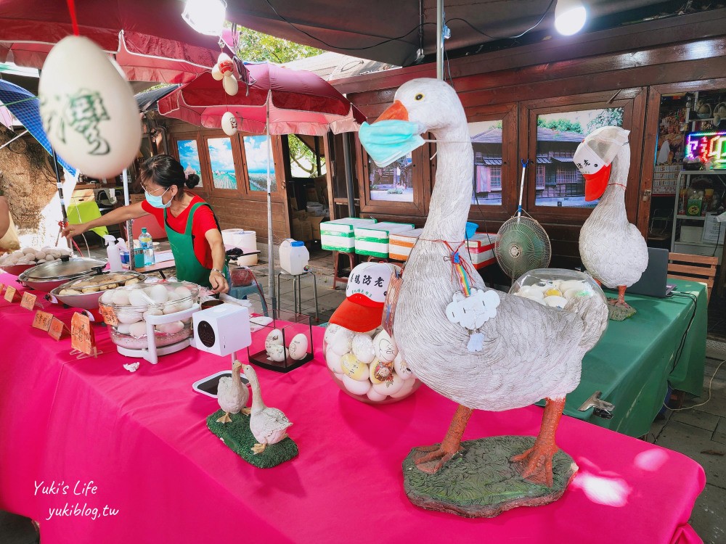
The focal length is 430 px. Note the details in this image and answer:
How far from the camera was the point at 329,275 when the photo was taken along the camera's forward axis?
629cm

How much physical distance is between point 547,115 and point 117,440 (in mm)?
3976

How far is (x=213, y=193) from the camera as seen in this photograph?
8.21m

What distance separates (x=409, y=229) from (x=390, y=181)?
32.6 inches

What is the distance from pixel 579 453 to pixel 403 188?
13.8 feet

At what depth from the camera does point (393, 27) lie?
356cm

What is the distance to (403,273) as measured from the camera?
3.08 ft

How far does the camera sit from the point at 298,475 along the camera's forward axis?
107 cm

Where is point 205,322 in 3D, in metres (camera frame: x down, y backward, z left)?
(0.15, -1.31, 0.48)

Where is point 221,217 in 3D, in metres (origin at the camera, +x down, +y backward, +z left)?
(-1.05, -8.22, 2.72)

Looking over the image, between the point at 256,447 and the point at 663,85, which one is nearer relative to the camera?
the point at 256,447

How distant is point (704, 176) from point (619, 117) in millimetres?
2176

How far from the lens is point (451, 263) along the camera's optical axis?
2.86 feet

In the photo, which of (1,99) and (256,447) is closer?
(256,447)

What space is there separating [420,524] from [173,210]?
2068 mm

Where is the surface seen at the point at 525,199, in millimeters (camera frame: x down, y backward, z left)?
(-701, -4125, -1560)

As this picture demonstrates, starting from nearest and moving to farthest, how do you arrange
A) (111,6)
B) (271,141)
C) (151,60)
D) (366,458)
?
(366,458), (111,6), (151,60), (271,141)

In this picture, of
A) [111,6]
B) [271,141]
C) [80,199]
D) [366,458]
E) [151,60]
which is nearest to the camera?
[366,458]

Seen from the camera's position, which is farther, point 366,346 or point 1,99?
point 1,99

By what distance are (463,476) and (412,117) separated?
0.81 meters

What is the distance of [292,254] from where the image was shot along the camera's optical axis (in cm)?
256

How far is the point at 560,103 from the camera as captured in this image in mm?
3727

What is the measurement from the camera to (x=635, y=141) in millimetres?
3459
